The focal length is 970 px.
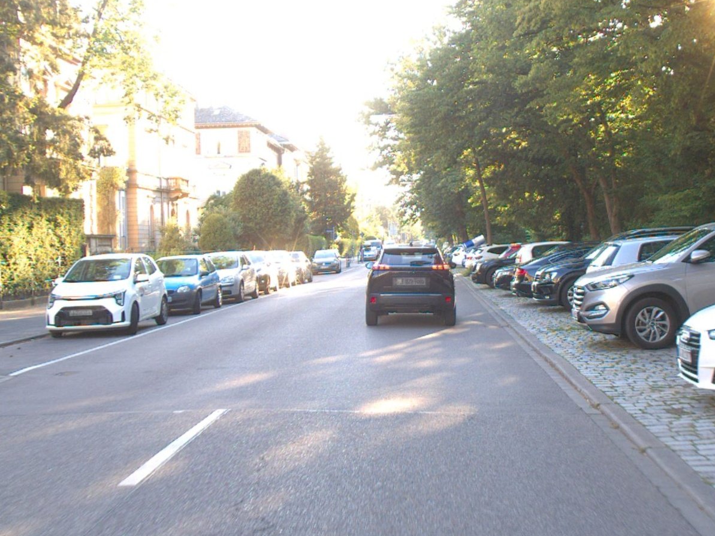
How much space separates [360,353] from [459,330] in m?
3.83

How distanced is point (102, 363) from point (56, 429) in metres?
5.26

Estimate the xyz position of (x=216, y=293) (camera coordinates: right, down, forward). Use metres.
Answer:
(-3.74, 0.64, 25.88)

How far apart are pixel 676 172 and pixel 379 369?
16476 millimetres

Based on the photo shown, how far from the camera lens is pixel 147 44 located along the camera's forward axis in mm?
32714

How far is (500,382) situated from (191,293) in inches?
538

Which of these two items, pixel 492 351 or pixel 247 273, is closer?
pixel 492 351

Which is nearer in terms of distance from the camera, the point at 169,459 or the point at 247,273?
the point at 169,459

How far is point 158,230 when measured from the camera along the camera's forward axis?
63.2 m

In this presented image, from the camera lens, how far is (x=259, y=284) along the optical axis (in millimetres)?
31483

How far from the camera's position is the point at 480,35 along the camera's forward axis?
36.0 m

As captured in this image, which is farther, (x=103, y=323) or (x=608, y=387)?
(x=103, y=323)

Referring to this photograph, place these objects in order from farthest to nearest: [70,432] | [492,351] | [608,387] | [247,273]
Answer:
[247,273] > [492,351] > [608,387] > [70,432]

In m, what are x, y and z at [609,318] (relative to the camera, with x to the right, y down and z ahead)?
(3.47, 0.66, 13.29)

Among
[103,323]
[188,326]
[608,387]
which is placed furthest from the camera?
[188,326]

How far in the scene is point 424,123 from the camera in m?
39.5

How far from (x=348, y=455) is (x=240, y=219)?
56.6 metres

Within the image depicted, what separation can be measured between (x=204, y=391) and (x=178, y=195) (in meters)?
56.4

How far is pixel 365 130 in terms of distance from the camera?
261 ft

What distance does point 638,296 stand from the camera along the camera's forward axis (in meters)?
13.2

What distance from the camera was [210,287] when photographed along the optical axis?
989 inches

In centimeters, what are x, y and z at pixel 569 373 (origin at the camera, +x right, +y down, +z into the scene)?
(253, 120, 1155)

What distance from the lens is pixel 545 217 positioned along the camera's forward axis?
46274 mm
